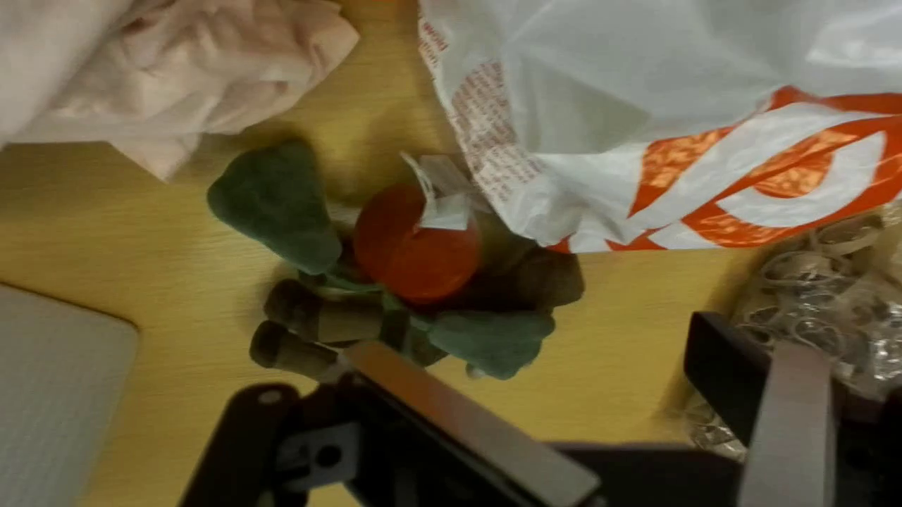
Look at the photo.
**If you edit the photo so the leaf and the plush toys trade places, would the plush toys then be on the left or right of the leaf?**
left

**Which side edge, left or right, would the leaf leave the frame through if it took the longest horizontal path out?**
right

